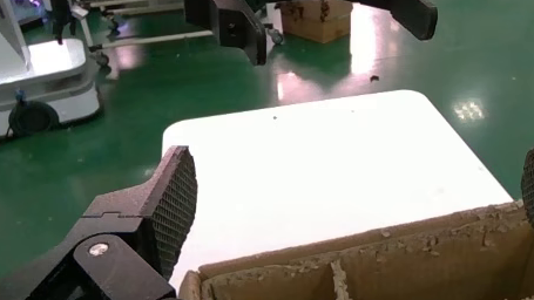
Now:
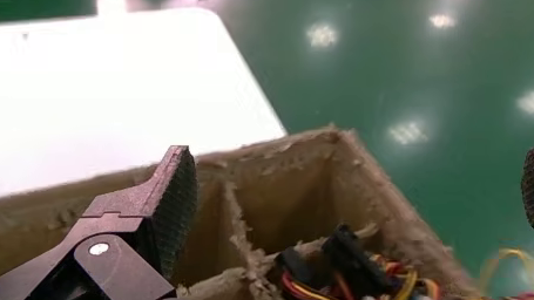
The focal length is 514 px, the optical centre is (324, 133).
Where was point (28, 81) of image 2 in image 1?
[286, 153]
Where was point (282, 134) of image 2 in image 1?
[509, 198]
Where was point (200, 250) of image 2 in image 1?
[506, 275]
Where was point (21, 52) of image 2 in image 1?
[275, 131]
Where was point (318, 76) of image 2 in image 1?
[488, 147]
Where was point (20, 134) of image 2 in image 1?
[290, 195]
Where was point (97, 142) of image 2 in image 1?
[350, 201]
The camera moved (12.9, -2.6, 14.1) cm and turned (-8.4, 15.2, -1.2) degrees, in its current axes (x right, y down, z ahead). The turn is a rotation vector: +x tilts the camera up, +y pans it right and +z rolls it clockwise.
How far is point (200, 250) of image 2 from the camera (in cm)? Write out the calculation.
In image 1: (506, 275)
Lens distortion: small
With the camera's turn undone = (506, 275) rotated by (8.4, -15.2, 1.2) degrees = (358, 193)
Shift in x = 358 − 200 = 158 px
Pixels from centre = 358 − 324 = 34 px
Depth = (focal length × move right − pixels from centre × move ahead) / shift = (514 × 12.9 − 34 × 14.1) / 158 = (6630.6 − 479.4) / 158 = 6151.2 / 158 = 38.9 cm
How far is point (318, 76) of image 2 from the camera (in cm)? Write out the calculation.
In image 1: (488, 147)
Lens distortion: small
With the camera's turn undone = (488, 147) rotated by (8.4, -15.2, 1.2) degrees = (347, 74)
Shift in x = 347 − 318 = 29 px
Pixels from centre = 347 − 324 = 23 px
Depth = (focal length × move right − pixels from centre × move ahead) / shift = (514 × 12.9 − 23 × 14.1) / 29 = (6630.6 − 324.3) / 29 = 6306.3 / 29 = 217.5 cm
